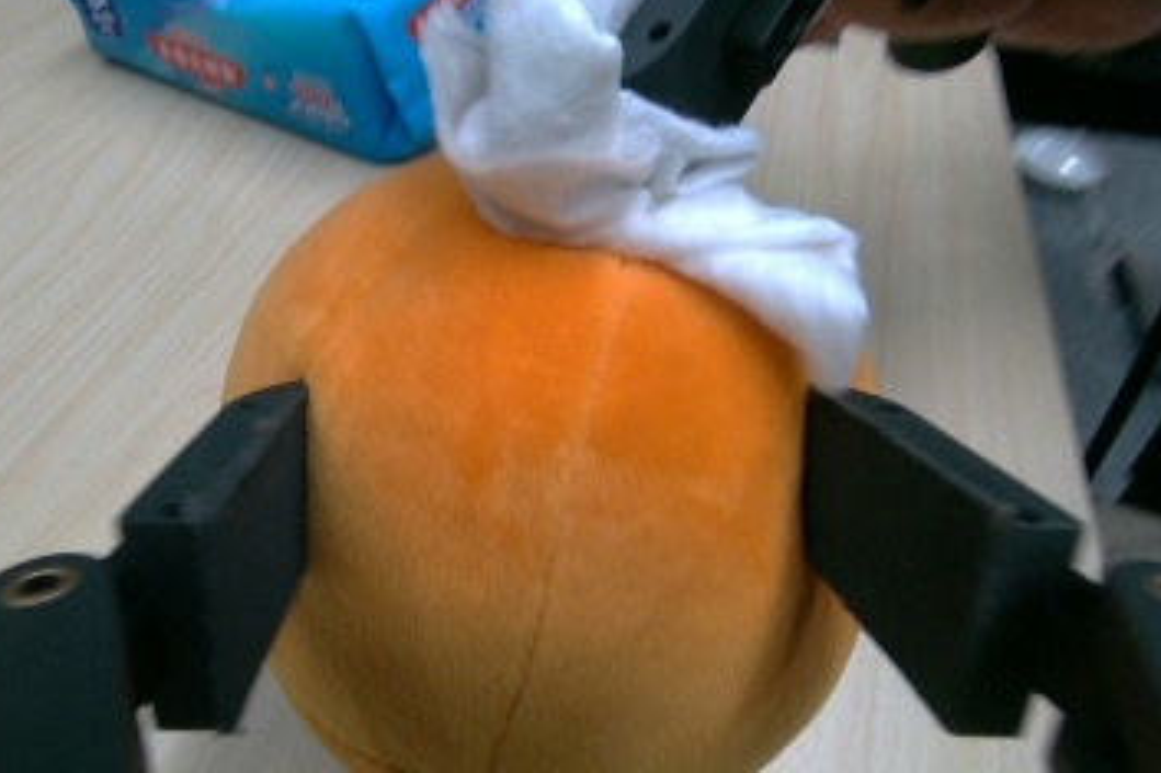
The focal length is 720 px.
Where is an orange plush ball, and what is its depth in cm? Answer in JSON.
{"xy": [567, 616], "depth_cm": 7.3}
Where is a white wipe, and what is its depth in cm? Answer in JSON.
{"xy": [593, 172], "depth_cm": 8.5}
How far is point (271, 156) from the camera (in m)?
0.30
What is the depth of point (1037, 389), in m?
0.22
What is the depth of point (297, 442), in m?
0.08
